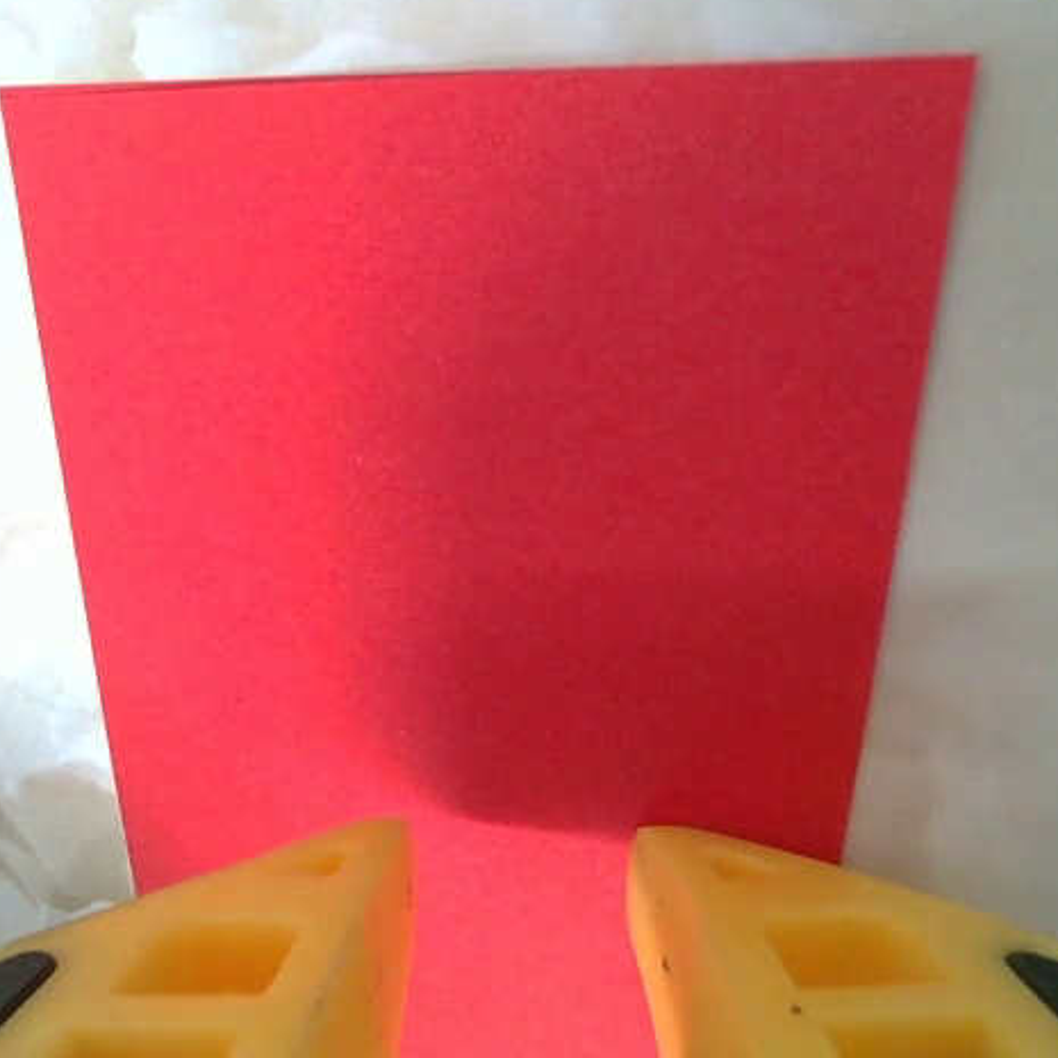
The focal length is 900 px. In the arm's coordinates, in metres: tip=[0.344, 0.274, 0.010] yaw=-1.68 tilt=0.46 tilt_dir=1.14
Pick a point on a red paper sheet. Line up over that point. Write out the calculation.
Red paper sheet: at (485, 399)
Spot straight below the gripper: (540, 851)
Error right in the picture ≈ -0.005 m
Error up in the picture ≈ 0.049 m
Picture right, in the arm's axes = (cos(yaw), sin(yaw)) = (cos(-1.68), sin(-1.68)) = (-0.109, -0.994)
Picture up, in the arm's axes = (-sin(yaw), cos(yaw)) = (0.994, -0.109)
Move = error right × picture right + error up × picture up = -0.005 × (-0.109, -0.994) + 0.049 × (0.994, -0.109) = (0.049, 0.000) m
Goal = tip + move = (0.344, 0.274) + (0.049, 0.000) = (0.393, 0.274) m
Distance to move = √(0.049² + 0.000²) = 0.049 m
Lined up before moving (within 0.02 m)? 0.049 ≥ 0.02, so no
